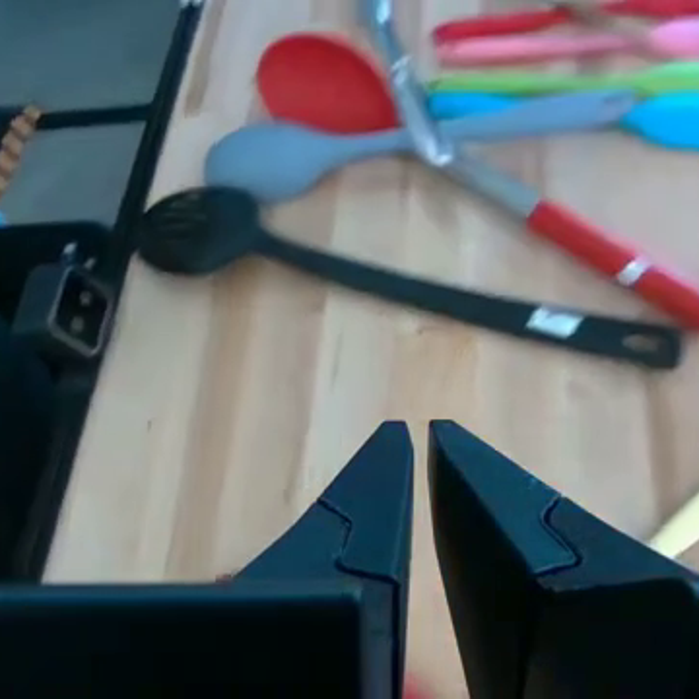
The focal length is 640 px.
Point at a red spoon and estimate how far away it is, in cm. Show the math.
Location: (321, 80)
Endpoints: (257, 83), (383, 83)
Span in the image = 383 − 257 = 126 px
Real span ≈ 8.3 cm
Distance from the camera = focal length × real span ÷ span in the image = 640 × 8.3 ÷ 126 = 42.2 cm
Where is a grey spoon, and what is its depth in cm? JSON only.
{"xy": [268, 162], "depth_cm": 40.7}
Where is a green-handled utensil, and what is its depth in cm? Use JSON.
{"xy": [692, 76], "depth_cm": 39.7}
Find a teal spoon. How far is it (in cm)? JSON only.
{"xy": [684, 119], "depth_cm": 38.4}
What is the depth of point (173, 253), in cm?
39.9
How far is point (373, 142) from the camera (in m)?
0.402
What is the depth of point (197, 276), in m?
0.407
